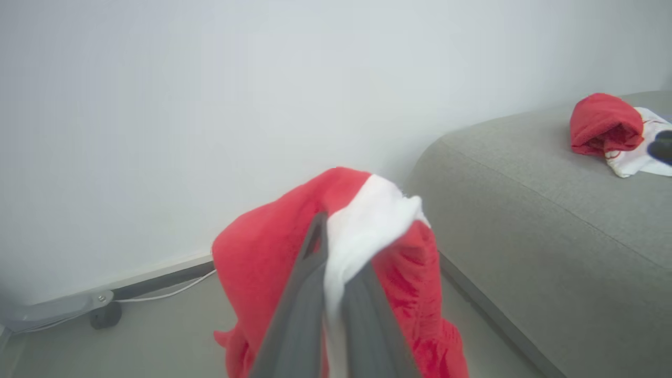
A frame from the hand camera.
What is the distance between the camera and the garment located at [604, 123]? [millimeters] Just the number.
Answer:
363
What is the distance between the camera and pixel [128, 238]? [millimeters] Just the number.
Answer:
564
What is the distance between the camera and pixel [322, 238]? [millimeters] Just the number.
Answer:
85
